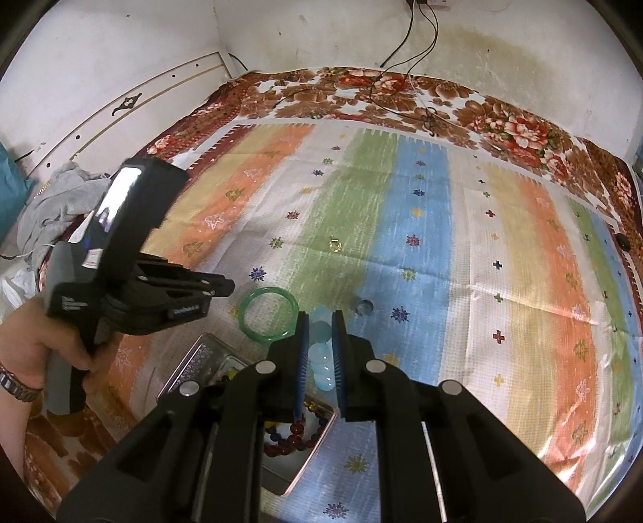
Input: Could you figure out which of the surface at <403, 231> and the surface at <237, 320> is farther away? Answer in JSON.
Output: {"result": "surface at <403, 231>"}
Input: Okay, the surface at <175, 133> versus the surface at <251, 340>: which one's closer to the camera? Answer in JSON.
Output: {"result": "surface at <251, 340>"}
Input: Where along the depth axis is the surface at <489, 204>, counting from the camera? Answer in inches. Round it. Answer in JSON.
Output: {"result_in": 15}
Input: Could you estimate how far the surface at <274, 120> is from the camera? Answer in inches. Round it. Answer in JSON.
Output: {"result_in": 25}
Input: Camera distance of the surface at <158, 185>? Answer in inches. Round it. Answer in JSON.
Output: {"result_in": 4}
